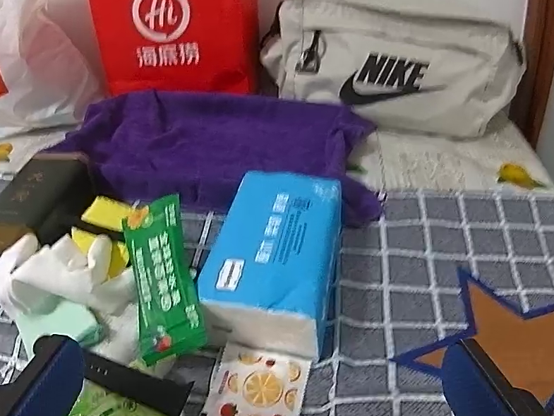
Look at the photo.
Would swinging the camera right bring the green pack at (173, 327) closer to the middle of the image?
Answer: No.
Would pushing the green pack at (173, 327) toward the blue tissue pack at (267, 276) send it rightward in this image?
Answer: Yes.
